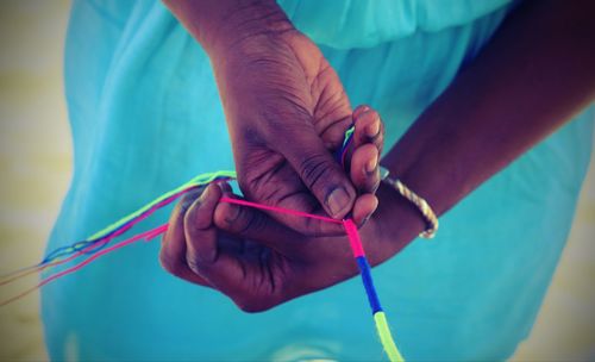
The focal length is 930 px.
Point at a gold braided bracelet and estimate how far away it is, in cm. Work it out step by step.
Position in the image: (415, 201)
Opposite edges: (381, 166), (437, 230)
Size in pixels = sqrt((437 - 381)^2 + (230 - 166)^2) = 85 px
Physical size ≈ 5.6 cm
Distance = focal length * physical size / size in pixels = 930 * 5.6 / 85 = 61.3 cm
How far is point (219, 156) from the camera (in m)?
0.669
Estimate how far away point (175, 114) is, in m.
0.657
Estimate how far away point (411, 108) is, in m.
0.675
